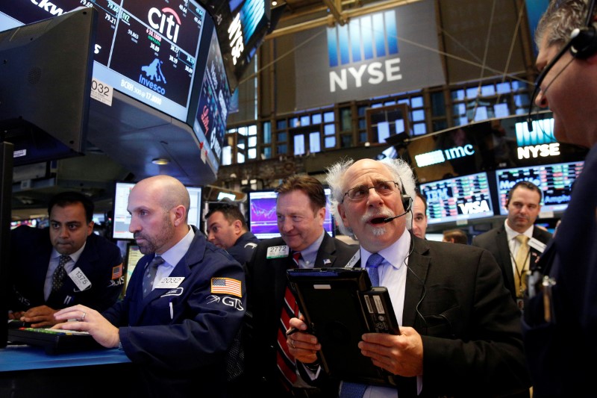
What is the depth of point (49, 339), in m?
1.439
